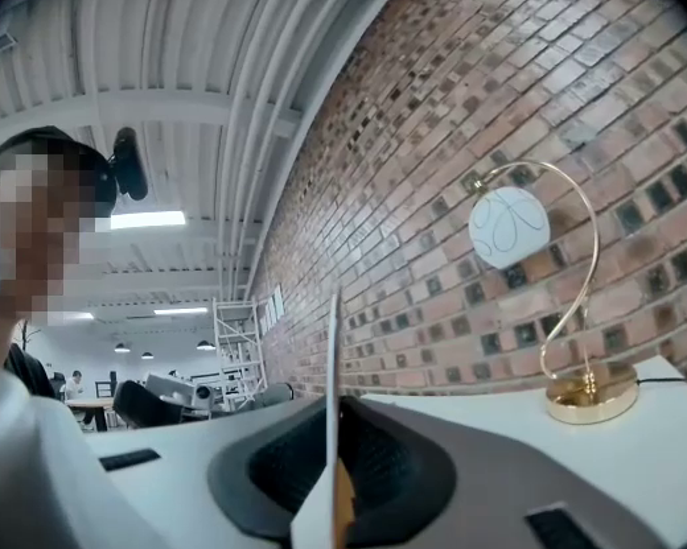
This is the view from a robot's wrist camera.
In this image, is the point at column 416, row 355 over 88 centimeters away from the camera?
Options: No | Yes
No
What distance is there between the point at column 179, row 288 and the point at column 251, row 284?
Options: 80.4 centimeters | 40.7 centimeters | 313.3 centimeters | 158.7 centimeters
158.7 centimeters
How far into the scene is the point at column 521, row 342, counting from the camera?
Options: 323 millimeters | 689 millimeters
323 millimeters
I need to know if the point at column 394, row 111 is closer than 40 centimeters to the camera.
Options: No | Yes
No
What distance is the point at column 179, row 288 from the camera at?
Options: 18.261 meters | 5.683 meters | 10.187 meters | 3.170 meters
3.170 meters
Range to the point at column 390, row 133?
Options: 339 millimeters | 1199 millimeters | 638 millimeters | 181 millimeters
638 millimeters
